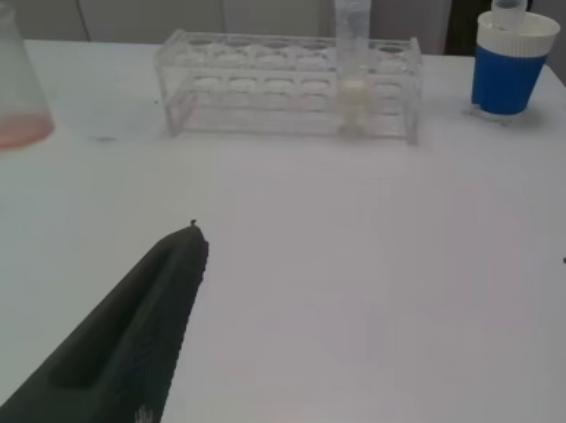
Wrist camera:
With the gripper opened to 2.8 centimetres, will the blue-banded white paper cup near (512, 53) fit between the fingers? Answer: No.
